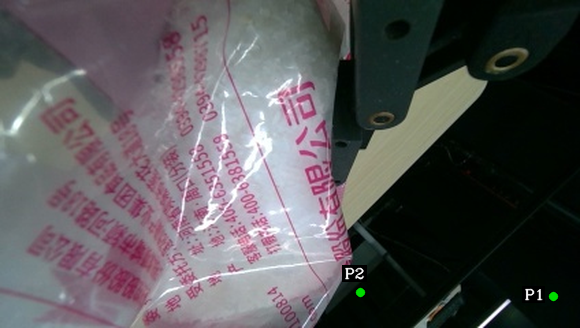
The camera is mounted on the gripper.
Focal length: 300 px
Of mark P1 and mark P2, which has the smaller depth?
Mark P1 is nearer.
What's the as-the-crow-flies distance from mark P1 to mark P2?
Roughly 81.7 cm in a straight line.
